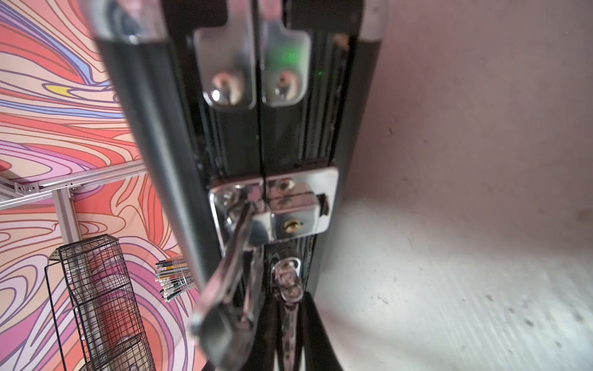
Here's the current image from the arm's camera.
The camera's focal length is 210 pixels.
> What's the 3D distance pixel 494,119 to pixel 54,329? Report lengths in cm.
84.1 cm
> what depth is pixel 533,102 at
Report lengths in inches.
2.4 in
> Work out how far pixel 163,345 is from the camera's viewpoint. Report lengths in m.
0.569 m
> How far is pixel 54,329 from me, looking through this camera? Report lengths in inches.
19.7 in
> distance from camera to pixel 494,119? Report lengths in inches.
2.7 in
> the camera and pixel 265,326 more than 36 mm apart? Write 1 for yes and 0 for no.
1
